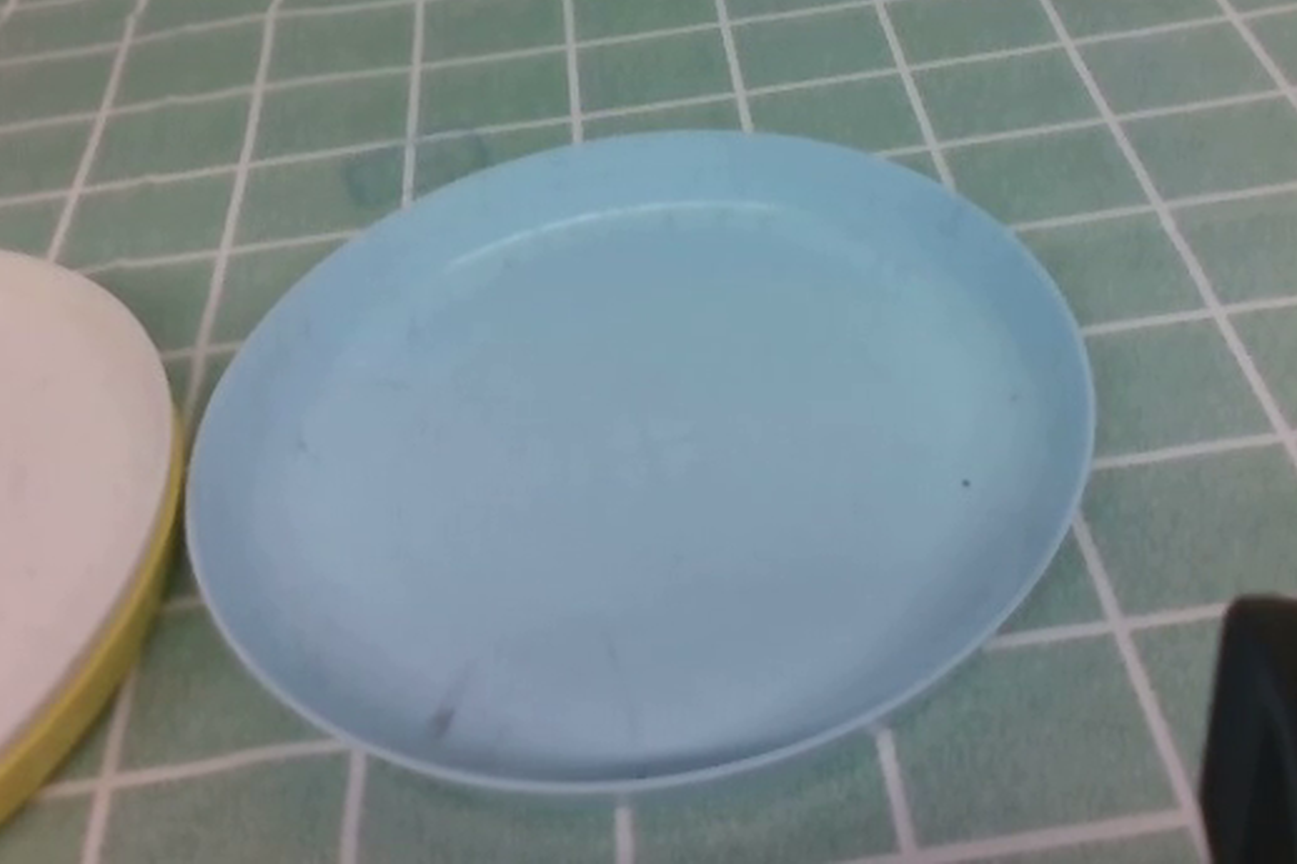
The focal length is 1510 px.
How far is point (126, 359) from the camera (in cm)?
35.3
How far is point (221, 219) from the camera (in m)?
0.41
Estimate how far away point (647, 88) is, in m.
0.43
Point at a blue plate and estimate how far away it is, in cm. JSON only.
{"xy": [644, 454], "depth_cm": 33.3}
